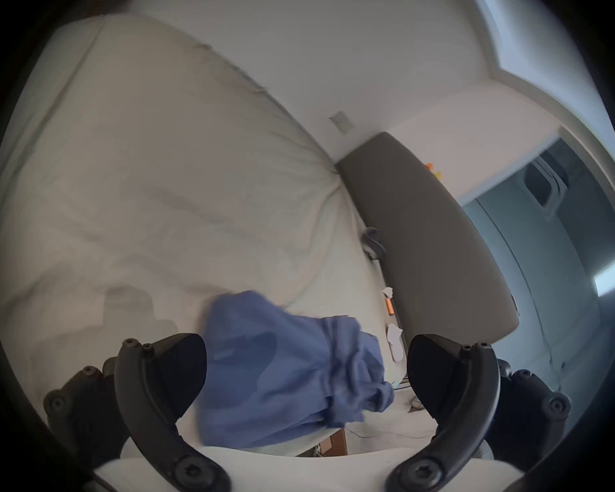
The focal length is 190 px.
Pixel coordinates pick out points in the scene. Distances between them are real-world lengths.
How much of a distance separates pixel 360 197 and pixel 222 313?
3.547 feet

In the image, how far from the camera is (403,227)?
0.843 meters

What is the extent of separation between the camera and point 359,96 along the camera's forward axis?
3.279 feet

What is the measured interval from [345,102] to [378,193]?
27.55 inches

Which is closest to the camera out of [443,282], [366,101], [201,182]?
[201,182]

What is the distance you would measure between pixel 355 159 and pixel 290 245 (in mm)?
1179

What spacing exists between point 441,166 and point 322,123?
0.848 metres

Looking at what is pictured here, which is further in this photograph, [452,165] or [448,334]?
[452,165]

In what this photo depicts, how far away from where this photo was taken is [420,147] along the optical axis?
39.16 inches

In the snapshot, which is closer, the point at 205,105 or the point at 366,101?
the point at 205,105

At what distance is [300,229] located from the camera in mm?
415

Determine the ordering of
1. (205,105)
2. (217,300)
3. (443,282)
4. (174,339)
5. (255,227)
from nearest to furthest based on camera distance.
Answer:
1. (174,339)
2. (217,300)
3. (255,227)
4. (205,105)
5. (443,282)

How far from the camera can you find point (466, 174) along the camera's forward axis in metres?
0.740

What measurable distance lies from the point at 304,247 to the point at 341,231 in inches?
11.33

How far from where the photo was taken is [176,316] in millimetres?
141

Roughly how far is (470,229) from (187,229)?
0.956m

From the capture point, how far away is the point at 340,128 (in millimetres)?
1203

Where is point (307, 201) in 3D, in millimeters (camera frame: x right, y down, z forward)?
(-1, -128, 527)

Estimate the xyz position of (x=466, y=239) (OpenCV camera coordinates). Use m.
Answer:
(0.679, -0.027, 0.615)

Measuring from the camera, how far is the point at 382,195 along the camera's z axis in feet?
3.263

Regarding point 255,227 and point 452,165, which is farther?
point 452,165

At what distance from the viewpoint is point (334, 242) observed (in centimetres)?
53.7

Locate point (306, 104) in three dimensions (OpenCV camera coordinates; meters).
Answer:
(-0.011, -0.951, 1.033)
